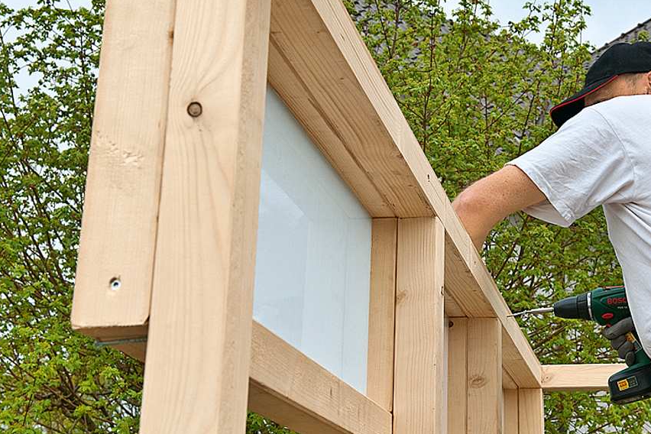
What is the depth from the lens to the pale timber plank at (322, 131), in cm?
181.4
